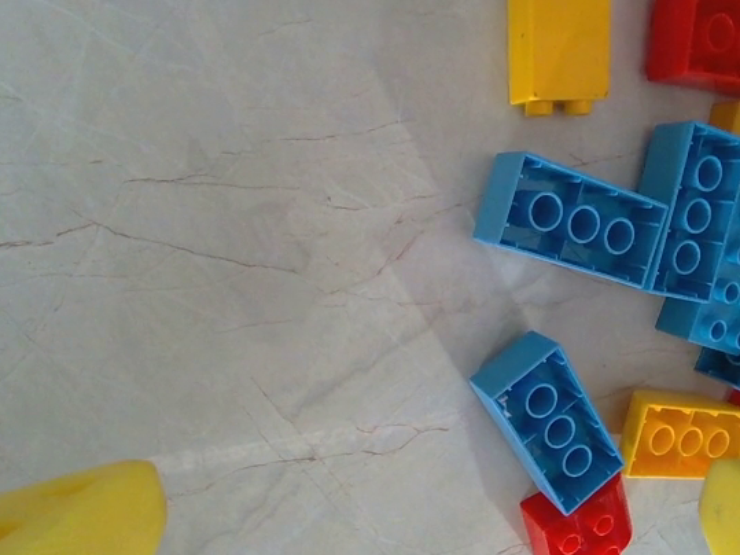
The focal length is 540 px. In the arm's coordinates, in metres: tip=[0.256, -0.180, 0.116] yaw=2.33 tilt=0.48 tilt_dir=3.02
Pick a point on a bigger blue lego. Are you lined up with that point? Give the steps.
Bigger blue lego: pixel (532, 392)
Going straight down, the gripper lands at: (321, 345)
Offset right in the image: about 0.068 m
Offset up in the image: about -0.018 m
Image right, in the arm's axes = (cos(yaw), sin(yaw)) = (cos(2.33), sin(2.33)) = (-0.688, 0.725)
Image up, in the arm's axes = (-sin(yaw), cos(yaw)) = (-0.725, -0.688)
Move = offset right * image right + offset up * image up = 0.068 * (-0.688, 0.725) + (-0.018) * (-0.725, -0.688) = (-0.034, 0.062) m
Goal = tip + move = (0.256, -0.180) + (-0.034, 0.062) = (0.222, -0.118) m
Length of the move = sqrt((-0.034)^2 + 0.062^2) = 0.071 m
Lined up (within 0.02 m)? 0.071 >= 0.02, so no
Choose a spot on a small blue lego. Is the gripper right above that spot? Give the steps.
Small blue lego: pixel (717, 324)
Going straight down, the gripper lands at: (321, 345)
Offset right in the image: about 0.154 m
Offset up in the image: about -0.002 m
Image right, in the arm's axes = (cos(yaw), sin(yaw)) = (cos(2.33), sin(2.33)) = (-0.688, 0.725)
Image up, in the arm's axes = (-sin(yaw), cos(yaw)) = (-0.725, -0.688)
Move = offset right * image right + offset up * image up = 0.154 * (-0.688, 0.725) + (-0.002) * (-0.725, -0.688) = (-0.105, 0.113) m
Goal = tip + move = (0.256, -0.180) + (-0.105, 0.113) = (0.151, -0.067) m
Length of the move = sqrt((-0.105)^2 + 0.113^2) = 0.154 m
Lined up (within 0.02 m)? 0.154 >= 0.02, so no
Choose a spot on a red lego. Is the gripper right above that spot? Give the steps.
Red lego: pixel (726, 39)
Going straight down, the gripper lands at: (321, 345)
Offset right in the image: about 0.143 m
Offset up in the image: about 0.106 m
Image right, in the arm's axes = (cos(yaw), sin(yaw)) = (cos(2.33), sin(2.33)) = (-0.688, 0.725)
Image up, in the arm's axes = (-sin(yaw), cos(yaw)) = (-0.725, -0.688)
Move = offset right * image right + offset up * image up = 0.143 * (-0.688, 0.725) + 0.106 * (-0.725, -0.688) = (-0.175, 0.031) m
Goal = tip + move = (0.256, -0.180) + (-0.175, 0.031) = (0.081, -0.149) m
Length of the move = sqrt((-0.175)^2 + 0.031^2) = 0.178 m
Lined up (within 0.02 m)? 0.178 >= 0.02, so no
